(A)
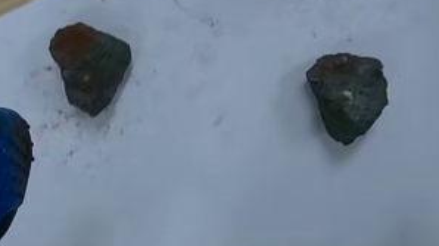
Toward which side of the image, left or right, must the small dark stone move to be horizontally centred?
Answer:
right
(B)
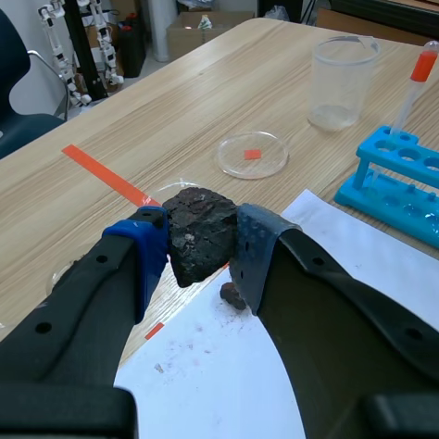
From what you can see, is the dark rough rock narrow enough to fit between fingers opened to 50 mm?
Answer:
yes
